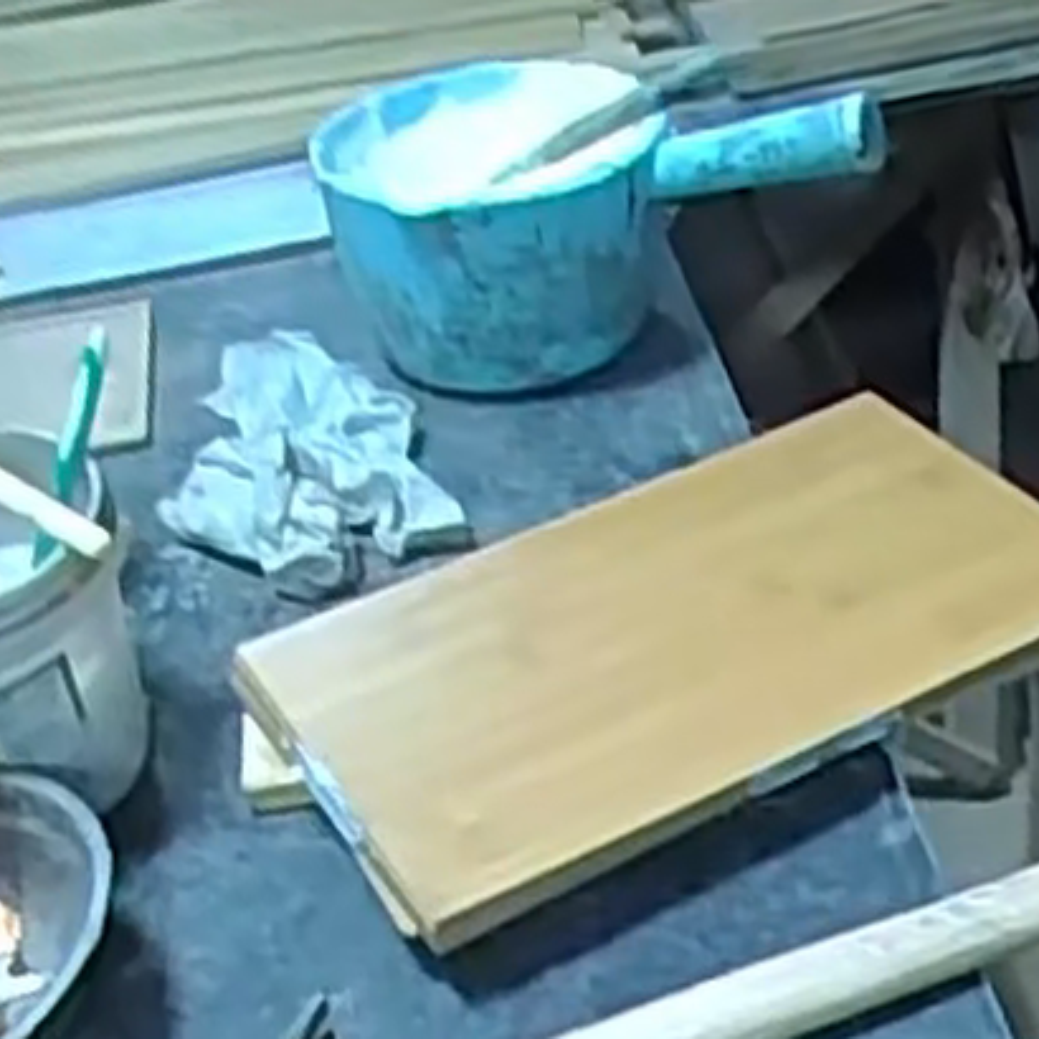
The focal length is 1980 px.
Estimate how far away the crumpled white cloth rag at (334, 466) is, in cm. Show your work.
Endpoints: (202, 397), (470, 545)
Physical size ≈ 14.1 cm
Size in pixels = √((470 − 202)² + (545 − 397)²) = 306 px
Distance = focal length × physical size / size in pixels = 1980 × 14.1 / 306 = 91.2 cm
